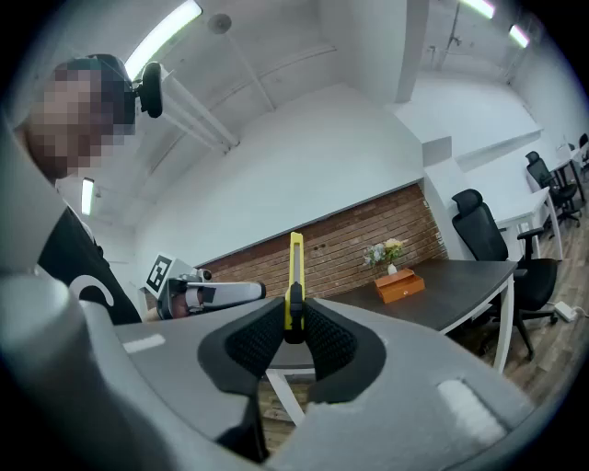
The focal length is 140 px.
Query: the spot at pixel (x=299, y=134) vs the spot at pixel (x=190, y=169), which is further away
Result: The spot at pixel (x=190, y=169)
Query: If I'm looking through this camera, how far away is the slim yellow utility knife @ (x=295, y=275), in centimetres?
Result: 12.5 cm
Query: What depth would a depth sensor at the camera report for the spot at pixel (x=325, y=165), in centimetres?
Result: 116.5 cm
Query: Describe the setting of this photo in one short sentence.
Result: It is an indoor office with desks, black chairs and a white wall with a brick section.
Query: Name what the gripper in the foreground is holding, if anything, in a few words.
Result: A yellow utility knife
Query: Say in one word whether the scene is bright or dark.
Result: Bright
